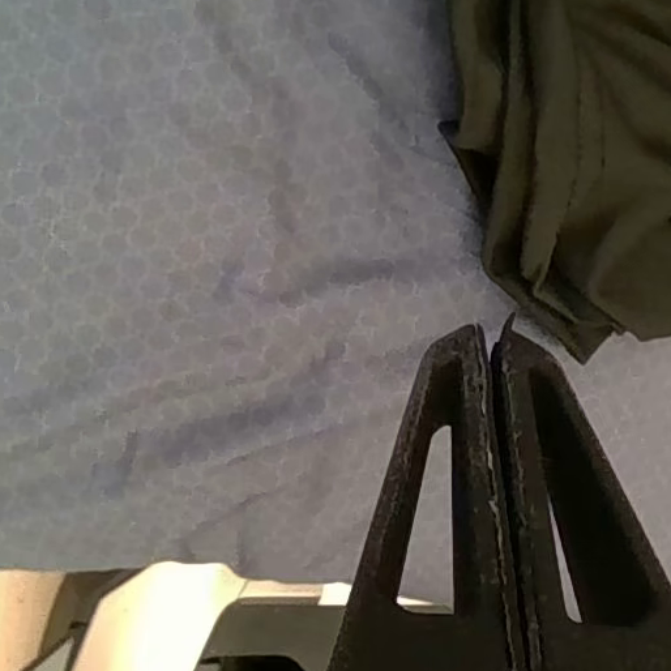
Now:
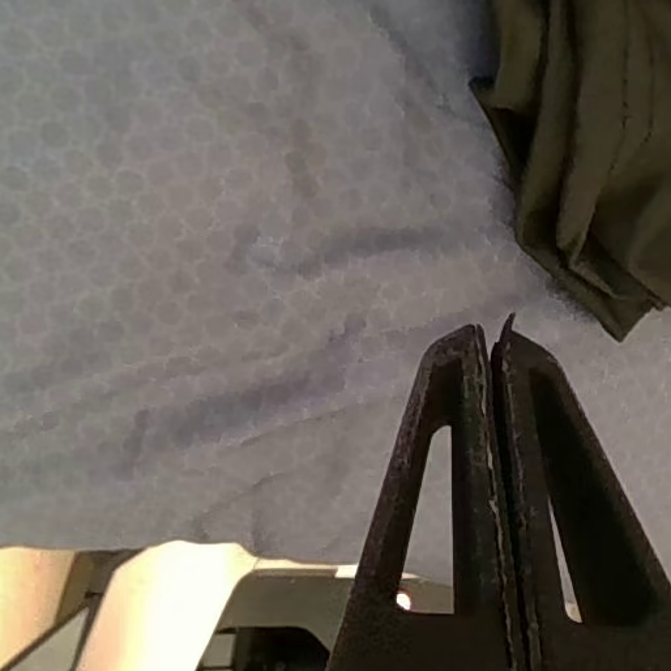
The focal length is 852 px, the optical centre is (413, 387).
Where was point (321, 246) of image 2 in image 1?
[302, 277]
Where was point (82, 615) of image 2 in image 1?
[67, 646]
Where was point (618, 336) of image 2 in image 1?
[581, 359]
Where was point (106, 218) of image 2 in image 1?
[101, 252]
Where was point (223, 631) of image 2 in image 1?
[208, 660]
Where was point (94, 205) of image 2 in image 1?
[90, 240]
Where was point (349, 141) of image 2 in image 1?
[327, 180]
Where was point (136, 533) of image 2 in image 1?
[126, 552]
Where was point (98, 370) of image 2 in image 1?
[92, 394]
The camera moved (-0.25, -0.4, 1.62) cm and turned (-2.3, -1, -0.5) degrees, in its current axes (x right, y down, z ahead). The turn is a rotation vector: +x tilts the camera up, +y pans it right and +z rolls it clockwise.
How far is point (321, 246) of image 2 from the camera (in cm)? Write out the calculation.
Same point in image 1: (302, 277)
Lens distortion: small
With the camera's turn undone = (302, 277) rotated by (2.3, 1, 0.5) degrees = (318, 241)
Disparity in y = 241 − 246 = -5 px, too small to triangulate
Depth by eye ≈ 23.6 cm
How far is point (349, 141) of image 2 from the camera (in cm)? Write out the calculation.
Same point in image 1: (327, 180)
Lens distortion: small
With the camera's turn undone = (327, 180) rotated by (2.3, 1, 0.5) degrees = (343, 143)
Disparity in x = 343 − 349 = -6 px, too small to triangulate
Depth by eye ≈ 23.0 cm
